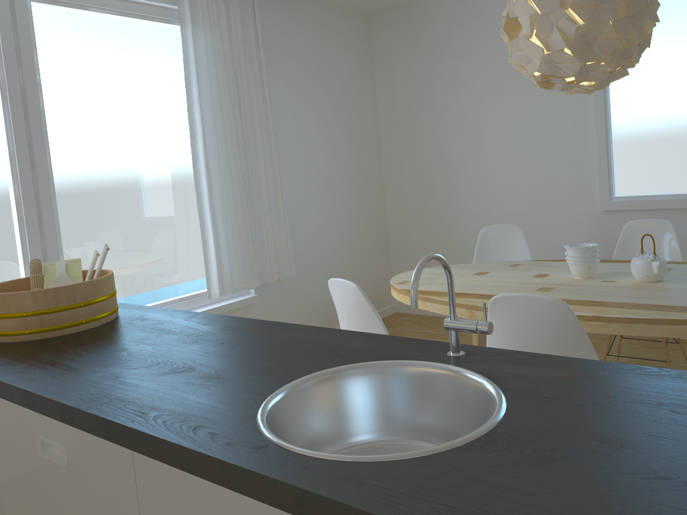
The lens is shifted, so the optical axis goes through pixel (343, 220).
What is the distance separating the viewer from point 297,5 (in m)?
4.58

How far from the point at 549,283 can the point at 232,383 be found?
2035 mm

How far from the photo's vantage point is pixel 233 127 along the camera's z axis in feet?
12.9

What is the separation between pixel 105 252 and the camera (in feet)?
6.65

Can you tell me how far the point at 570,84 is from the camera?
2539 millimetres

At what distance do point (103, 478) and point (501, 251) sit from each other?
322 cm

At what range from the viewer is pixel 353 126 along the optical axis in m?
5.10

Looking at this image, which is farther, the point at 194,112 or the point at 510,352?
the point at 194,112

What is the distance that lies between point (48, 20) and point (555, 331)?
2974 mm

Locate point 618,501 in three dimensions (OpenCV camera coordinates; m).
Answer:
(0.30, 0.31, 0.64)

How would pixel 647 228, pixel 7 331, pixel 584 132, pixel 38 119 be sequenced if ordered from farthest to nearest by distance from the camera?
1. pixel 584 132
2. pixel 647 228
3. pixel 38 119
4. pixel 7 331

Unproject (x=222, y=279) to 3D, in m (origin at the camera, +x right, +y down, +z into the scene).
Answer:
(-0.79, 0.38, 3.86)

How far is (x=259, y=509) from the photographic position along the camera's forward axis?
79 cm

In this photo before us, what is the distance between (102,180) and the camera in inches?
134

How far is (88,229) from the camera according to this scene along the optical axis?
3.34 meters

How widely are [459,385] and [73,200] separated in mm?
2805

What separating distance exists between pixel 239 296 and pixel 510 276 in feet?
6.32

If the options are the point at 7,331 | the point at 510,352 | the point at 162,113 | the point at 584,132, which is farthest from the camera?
the point at 584,132

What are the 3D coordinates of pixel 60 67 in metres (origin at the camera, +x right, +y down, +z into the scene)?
(-1.54, -0.83, 3.23)

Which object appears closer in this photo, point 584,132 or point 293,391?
point 293,391

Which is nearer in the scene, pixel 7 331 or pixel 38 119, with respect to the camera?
pixel 7 331

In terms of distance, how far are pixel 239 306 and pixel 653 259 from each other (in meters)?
2.52

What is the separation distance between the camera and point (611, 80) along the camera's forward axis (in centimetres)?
257
